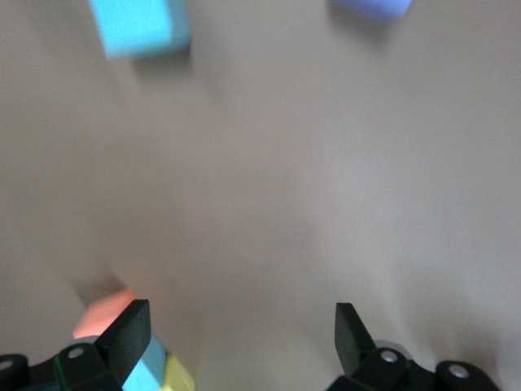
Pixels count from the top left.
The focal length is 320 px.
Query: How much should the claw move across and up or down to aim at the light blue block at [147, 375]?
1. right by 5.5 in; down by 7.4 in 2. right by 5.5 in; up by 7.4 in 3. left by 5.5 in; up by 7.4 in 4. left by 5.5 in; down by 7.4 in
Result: 4
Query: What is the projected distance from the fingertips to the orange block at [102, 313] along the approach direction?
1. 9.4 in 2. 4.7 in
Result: 1
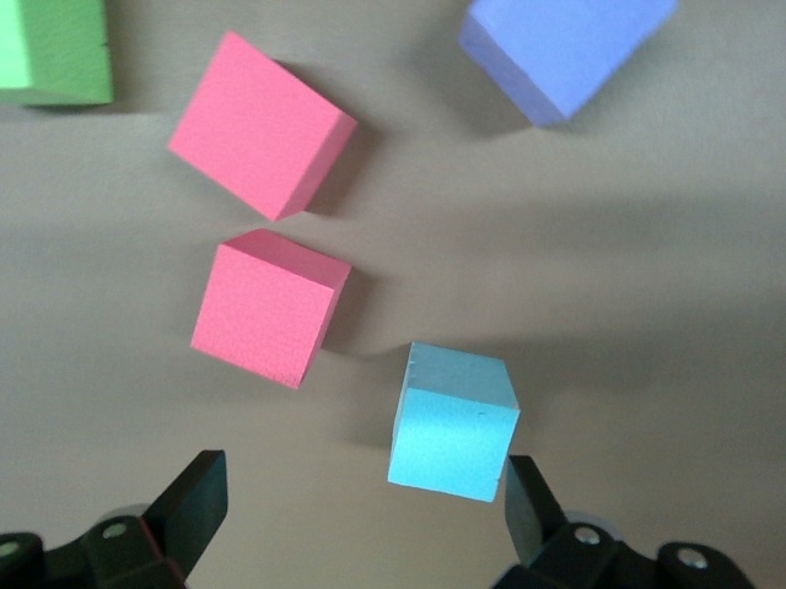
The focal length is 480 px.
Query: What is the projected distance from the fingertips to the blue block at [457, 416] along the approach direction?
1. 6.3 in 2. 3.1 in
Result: 2
